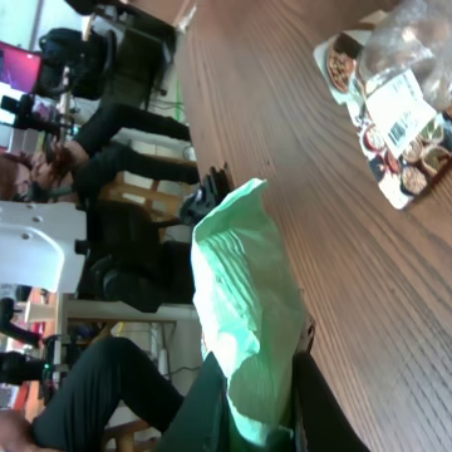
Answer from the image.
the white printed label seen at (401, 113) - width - 3.5 centimeters
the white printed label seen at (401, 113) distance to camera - 26.0 centimeters
